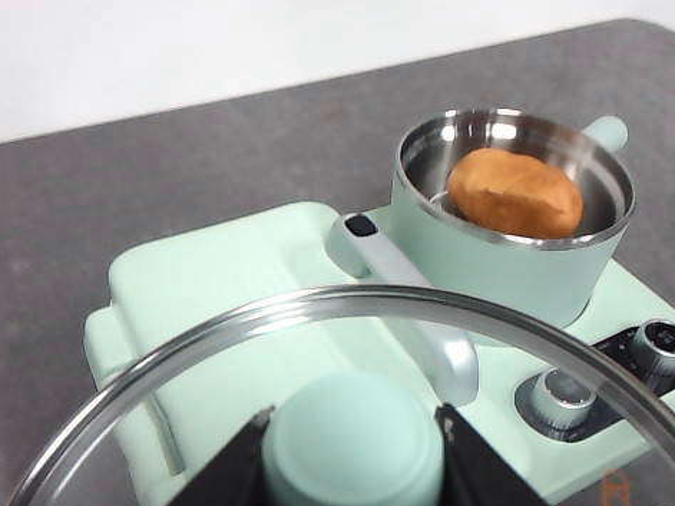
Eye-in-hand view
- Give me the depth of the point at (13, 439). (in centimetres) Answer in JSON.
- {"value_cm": 41.9}
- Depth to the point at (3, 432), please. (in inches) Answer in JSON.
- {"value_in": 16.7}
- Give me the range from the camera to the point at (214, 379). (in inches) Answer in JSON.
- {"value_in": 14.0}
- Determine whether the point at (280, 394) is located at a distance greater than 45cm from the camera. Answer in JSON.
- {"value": false}
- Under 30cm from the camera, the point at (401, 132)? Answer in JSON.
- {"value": false}
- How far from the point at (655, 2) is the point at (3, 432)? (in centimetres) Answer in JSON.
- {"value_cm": 108.5}
